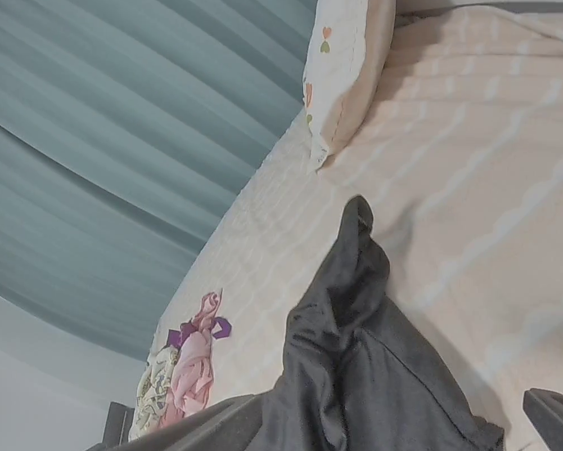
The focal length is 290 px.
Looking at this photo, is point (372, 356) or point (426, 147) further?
point (426, 147)

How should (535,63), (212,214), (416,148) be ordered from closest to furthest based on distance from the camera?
1. (535,63)
2. (416,148)
3. (212,214)

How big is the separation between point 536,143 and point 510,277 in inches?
4.61

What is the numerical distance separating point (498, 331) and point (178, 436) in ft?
0.546

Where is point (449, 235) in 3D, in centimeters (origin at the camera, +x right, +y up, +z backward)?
(13.2, -0.6, -20.5)

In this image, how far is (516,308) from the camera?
0.128m

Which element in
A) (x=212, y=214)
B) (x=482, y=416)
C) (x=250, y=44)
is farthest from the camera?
(x=212, y=214)

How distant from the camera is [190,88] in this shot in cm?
141.7

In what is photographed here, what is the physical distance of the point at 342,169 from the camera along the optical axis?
1.438 ft

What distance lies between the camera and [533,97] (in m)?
0.185

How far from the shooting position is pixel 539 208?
0.470 ft

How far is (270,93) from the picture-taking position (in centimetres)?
142.6

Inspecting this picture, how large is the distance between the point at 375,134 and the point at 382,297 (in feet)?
0.923

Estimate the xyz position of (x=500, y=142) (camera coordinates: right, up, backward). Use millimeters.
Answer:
(182, 78, -200)

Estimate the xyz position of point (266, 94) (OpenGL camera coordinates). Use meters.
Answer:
(-0.100, 0.638, -1.434)

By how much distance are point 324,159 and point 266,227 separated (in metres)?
0.218

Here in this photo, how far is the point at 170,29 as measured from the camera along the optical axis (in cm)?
126.1

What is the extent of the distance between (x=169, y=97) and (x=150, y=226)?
0.767 metres

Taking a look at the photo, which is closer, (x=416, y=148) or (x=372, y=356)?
(x=372, y=356)

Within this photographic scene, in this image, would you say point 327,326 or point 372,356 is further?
point 327,326

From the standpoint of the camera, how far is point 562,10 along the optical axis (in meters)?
0.162

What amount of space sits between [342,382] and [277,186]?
0.592m

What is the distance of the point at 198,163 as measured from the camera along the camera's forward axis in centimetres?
163.5
